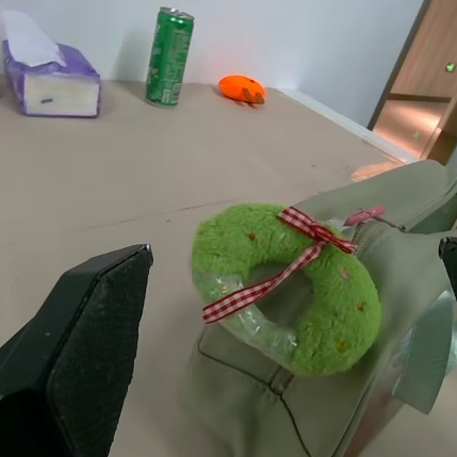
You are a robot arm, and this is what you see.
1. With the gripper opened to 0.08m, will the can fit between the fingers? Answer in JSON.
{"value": true}
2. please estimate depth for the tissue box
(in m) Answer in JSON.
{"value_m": 0.506}
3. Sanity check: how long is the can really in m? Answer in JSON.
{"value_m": 0.140}
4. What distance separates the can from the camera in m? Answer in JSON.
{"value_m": 0.627}
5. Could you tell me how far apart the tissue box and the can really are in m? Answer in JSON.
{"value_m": 0.190}
